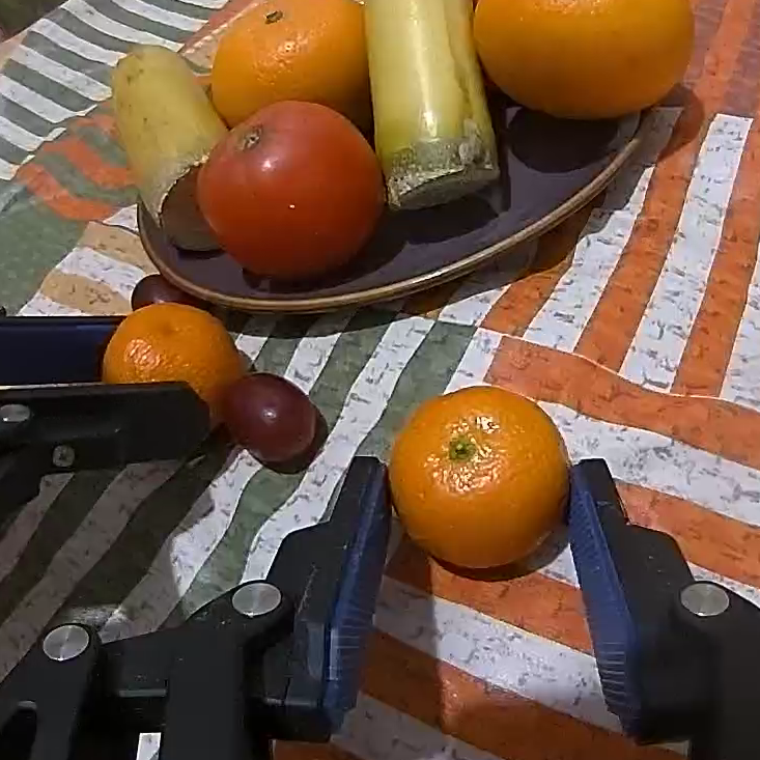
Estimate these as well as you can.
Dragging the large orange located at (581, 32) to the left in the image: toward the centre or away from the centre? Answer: toward the centre
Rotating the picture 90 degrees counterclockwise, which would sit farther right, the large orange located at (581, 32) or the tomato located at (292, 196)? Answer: the tomato
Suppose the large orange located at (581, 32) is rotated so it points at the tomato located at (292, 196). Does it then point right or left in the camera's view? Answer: left
